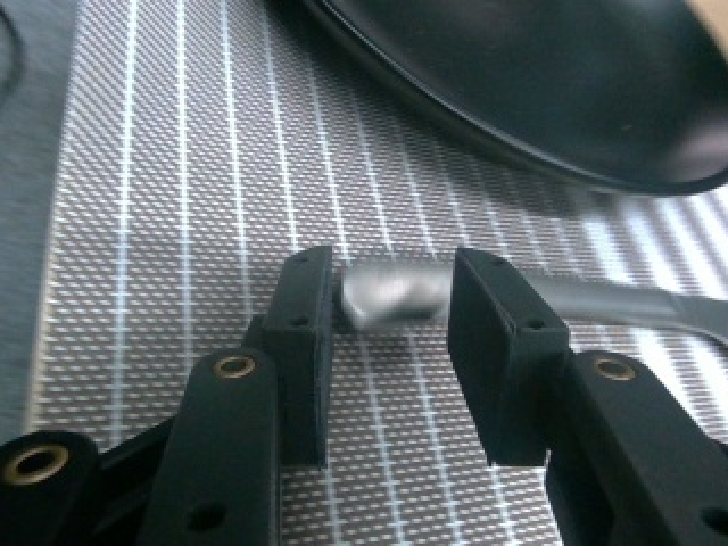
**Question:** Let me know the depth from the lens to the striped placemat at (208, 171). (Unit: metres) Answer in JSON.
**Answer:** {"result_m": 0.121}

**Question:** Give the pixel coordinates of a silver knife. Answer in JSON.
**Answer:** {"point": [592, 305]}

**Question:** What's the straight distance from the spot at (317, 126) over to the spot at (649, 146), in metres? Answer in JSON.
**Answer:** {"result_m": 0.124}

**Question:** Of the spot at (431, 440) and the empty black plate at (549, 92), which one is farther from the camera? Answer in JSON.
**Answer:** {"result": "empty black plate at (549, 92)"}

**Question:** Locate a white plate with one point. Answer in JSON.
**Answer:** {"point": null}

